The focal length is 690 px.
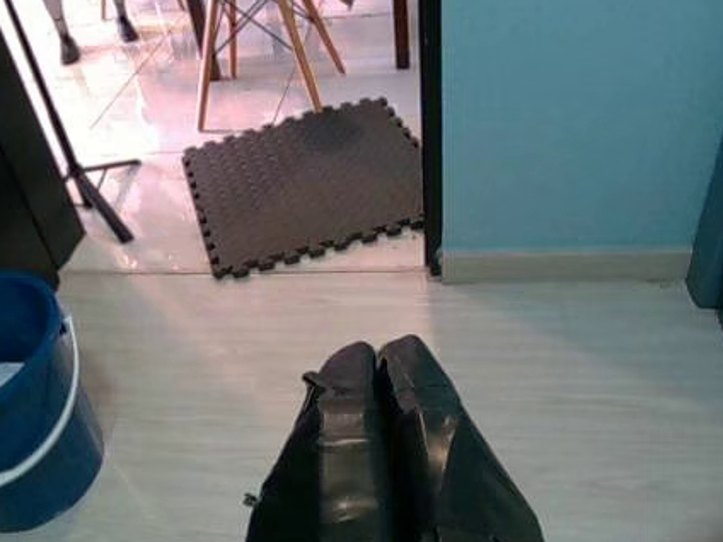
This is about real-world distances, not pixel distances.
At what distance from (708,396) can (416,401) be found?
1.06m

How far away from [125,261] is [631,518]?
1016 millimetres

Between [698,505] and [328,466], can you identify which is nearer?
[328,466]

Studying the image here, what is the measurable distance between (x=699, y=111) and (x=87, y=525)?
1.04 m

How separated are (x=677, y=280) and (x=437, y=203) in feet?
1.37

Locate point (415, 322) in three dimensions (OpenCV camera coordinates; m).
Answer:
(0.090, 0.088, 1.186)

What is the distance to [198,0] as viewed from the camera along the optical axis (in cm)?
189.0

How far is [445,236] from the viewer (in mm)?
1202

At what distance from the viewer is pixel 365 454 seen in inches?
2.83

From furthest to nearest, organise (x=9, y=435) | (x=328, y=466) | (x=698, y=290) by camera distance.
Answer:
(x=698, y=290), (x=9, y=435), (x=328, y=466)

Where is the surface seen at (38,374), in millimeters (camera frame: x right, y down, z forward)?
(-398, 127, 827)

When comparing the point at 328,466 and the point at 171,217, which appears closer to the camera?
the point at 328,466

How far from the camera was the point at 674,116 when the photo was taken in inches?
40.57

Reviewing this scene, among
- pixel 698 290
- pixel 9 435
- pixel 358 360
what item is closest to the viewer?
pixel 358 360

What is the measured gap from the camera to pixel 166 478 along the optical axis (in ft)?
3.24

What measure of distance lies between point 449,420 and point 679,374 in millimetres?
1077

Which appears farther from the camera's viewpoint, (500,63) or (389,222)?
(389,222)

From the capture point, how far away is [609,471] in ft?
3.06

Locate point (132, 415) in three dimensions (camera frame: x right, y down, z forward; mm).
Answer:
(-366, 230, 1084)

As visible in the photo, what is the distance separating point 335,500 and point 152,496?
99.2 cm

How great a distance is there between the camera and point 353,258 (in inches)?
52.47

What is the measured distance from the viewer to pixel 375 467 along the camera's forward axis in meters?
0.07

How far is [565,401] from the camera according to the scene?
1027 mm
